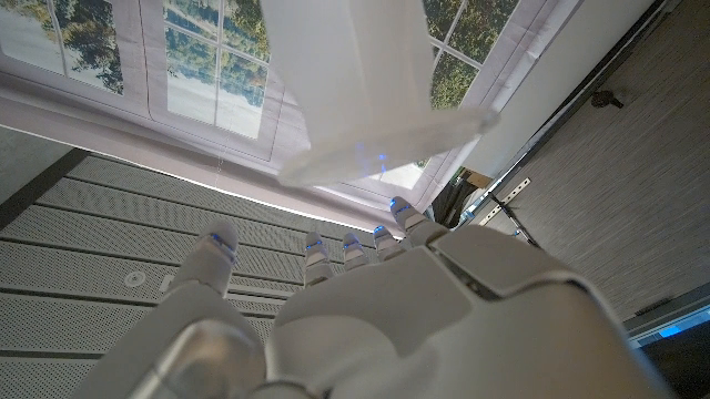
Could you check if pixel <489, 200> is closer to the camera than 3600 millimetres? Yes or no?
yes
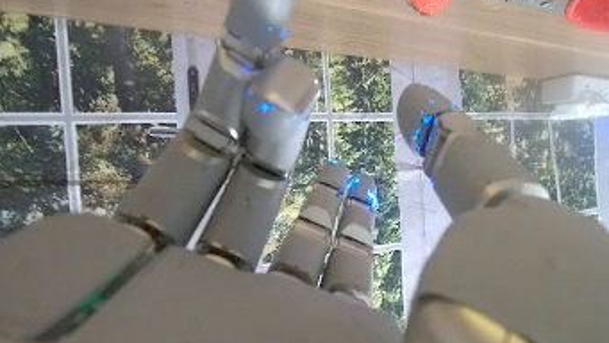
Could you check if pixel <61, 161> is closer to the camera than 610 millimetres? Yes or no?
yes
